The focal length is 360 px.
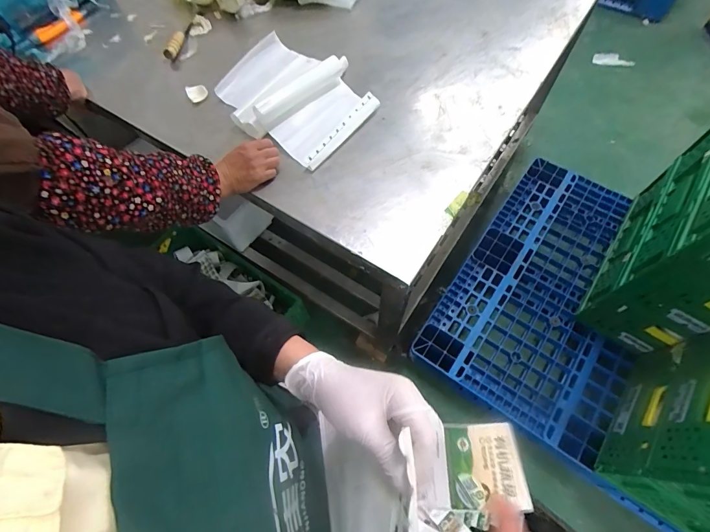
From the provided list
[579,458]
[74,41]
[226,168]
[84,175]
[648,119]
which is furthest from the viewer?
[648,119]

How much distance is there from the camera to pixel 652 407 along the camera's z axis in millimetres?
953

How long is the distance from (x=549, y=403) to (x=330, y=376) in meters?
1.10

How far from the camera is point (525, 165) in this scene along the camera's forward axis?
166.3 cm

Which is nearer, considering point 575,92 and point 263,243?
point 263,243

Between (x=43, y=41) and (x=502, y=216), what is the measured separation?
1.54 metres

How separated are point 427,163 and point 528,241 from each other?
85.3cm

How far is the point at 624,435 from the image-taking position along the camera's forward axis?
991 mm

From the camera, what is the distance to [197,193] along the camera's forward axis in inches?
23.60

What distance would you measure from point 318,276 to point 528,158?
1163 mm

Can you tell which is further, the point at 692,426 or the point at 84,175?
the point at 692,426

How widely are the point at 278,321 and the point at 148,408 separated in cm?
16.3

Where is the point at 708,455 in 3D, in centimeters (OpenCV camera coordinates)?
(69.2, 37.1, 71.4)

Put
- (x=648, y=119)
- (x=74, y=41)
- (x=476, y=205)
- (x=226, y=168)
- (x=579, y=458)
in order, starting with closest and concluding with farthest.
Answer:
(x=226, y=168) < (x=74, y=41) < (x=579, y=458) < (x=476, y=205) < (x=648, y=119)

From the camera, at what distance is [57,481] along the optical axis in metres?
0.14

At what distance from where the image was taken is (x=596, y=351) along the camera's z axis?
1.18m

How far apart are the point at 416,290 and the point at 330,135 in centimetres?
65.9

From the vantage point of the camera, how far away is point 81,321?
7.80 inches

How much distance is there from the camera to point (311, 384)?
1.039ft

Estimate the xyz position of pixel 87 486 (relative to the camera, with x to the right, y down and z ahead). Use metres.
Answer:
(-0.123, 0.101, 0.168)

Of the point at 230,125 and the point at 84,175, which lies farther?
the point at 230,125

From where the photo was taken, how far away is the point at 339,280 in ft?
4.21

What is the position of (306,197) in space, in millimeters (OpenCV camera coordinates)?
(-91, -130, 691)
